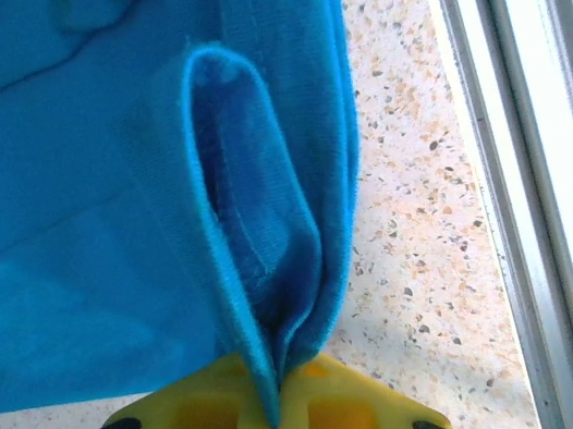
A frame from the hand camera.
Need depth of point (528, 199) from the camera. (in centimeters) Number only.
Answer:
15.1
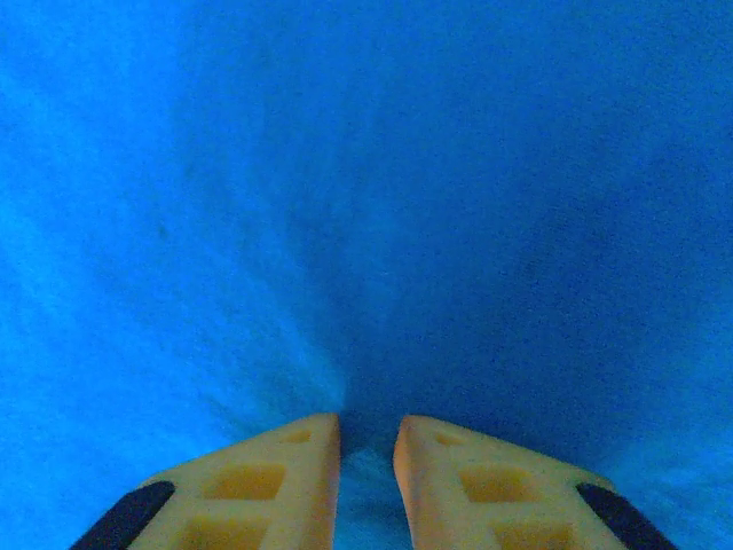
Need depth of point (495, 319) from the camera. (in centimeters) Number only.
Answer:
8.0
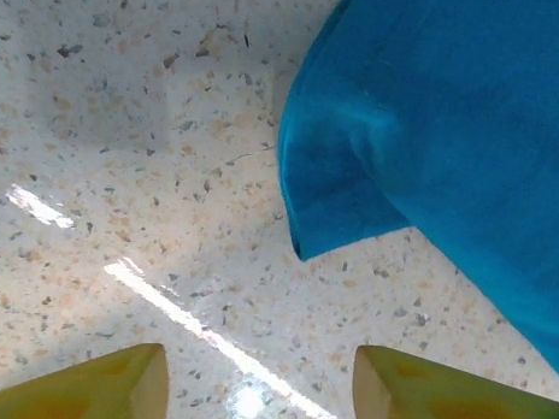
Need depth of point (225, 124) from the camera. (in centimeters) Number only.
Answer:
12.8
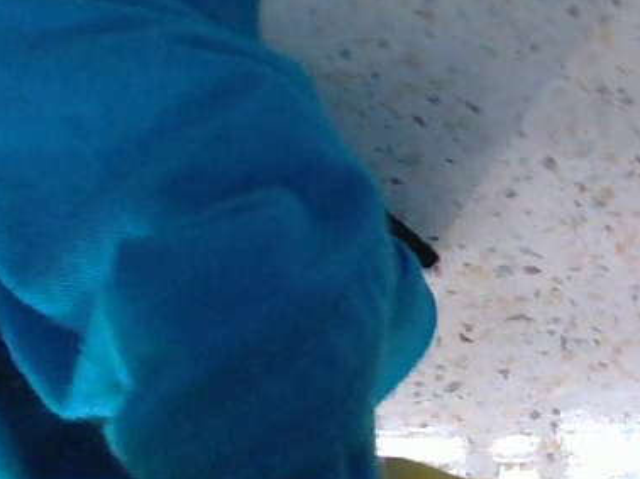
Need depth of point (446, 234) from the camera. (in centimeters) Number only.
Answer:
15.3
